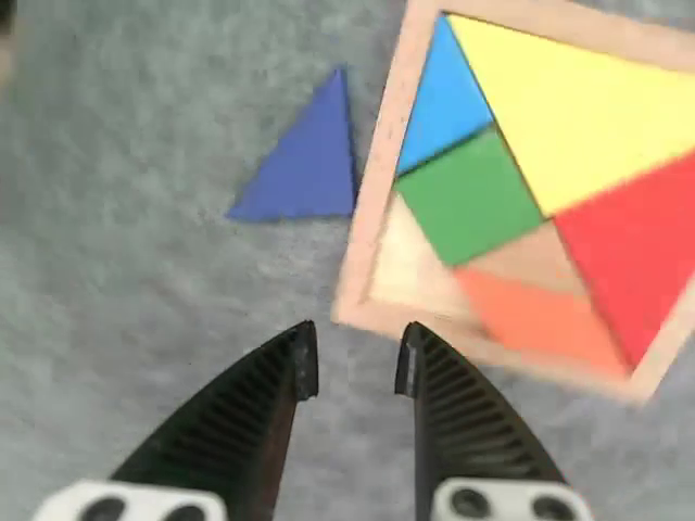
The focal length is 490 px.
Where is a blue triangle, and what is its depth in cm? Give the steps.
Location: (450, 109)
Edge pixels: (417, 94), (491, 115)
Size in the image = sqrt((491 - 417)**2 + (115 - 94)**2) = 77 px
Real size ~ 2.4 cm
Depth = focal length * real size / size in the image = 490 * 2.4 / 77 = 15.3 cm
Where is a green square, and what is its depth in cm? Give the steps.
Location: (471, 203)
Edge pixels: (422, 227), (519, 173)
Size in the image = sqrt((519 - 422)**2 + (227 - 173)**2) = 111 px
Real size ~ 3.5 cm
Depth = focal length * real size / size in the image = 490 * 3.5 / 111 = 15.5 cm
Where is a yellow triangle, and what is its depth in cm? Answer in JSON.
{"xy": [588, 118], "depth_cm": 15.0}
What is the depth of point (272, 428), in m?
0.093
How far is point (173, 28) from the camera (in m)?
0.160
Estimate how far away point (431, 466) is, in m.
0.085
